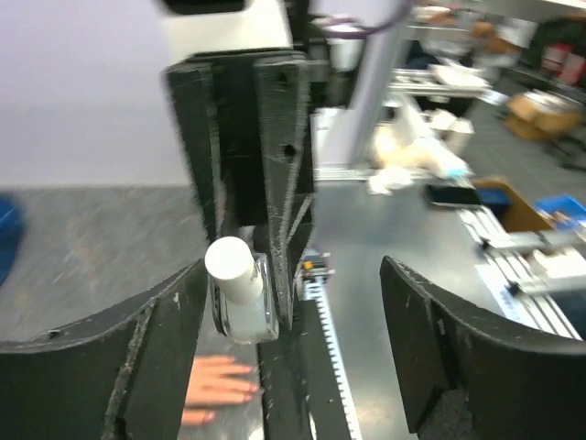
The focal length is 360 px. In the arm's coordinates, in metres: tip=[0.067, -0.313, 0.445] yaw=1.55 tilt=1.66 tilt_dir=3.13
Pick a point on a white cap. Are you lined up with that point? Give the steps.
White cap: at (231, 266)
Spot straight below the gripper: (291, 290)
Gap right in the image ~ -0.024 m
Gap up in the image ~ -0.017 m (measured parallel to the ground, though from here the point appears above the landing spot)
Image right, in the arm's axes = (cos(yaw), sin(yaw)) = (cos(1.55), sin(1.55)) = (0.021, 1.000)
Image up, in the arm's axes = (-sin(yaw), cos(yaw)) = (-1.000, 0.021)
Move = gap right * image right + gap up * image up = -0.024 * (0.021, 1.000) + (-0.017) * (-1.000, 0.021) = (0.016, -0.024) m
Target = tip + move = (0.067, -0.313) + (0.016, -0.024) = (0.083, -0.337) m
Distance to move = sqrt(0.016**2 + (-0.024)**2) = 0.029 m
Lined up (within 0.02 m)? 0.029 >= 0.02, so no
